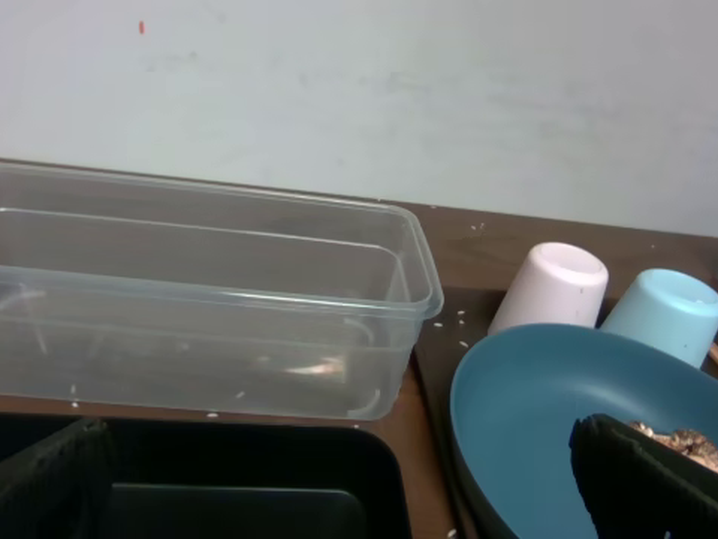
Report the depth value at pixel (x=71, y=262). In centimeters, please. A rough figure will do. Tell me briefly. The camera is separated from pixel (x=71, y=262) by 36 centimeters.
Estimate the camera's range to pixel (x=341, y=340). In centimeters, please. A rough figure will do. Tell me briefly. The depth of pixel (x=341, y=340) is 27 centimeters.
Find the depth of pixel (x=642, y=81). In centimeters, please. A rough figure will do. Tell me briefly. Pixel (x=642, y=81) appears at a camera distance of 56 centimeters.
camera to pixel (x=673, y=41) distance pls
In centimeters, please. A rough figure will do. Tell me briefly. The estimated depth of pixel (x=673, y=41) from the camera is 54 centimeters.
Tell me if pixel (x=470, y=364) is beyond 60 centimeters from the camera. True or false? false
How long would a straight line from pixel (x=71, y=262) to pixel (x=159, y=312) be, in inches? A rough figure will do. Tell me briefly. Measured point to point, pixel (x=71, y=262) and pixel (x=159, y=312) are 7 inches apart.
